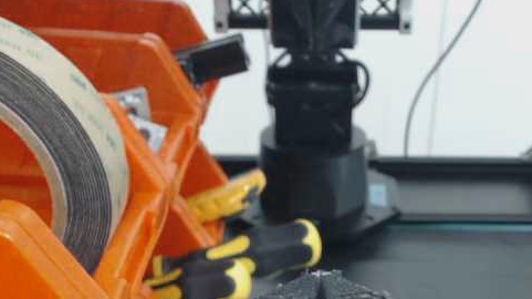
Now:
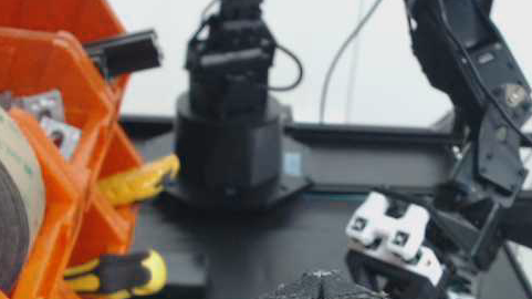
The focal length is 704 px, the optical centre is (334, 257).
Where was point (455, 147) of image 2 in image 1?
out of view
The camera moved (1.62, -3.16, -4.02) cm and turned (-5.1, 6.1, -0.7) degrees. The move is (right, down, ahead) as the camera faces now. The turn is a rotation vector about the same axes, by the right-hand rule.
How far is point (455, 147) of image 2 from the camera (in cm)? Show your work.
In image 1: out of view, so can't triangulate
Depth ≈ 95.8 cm
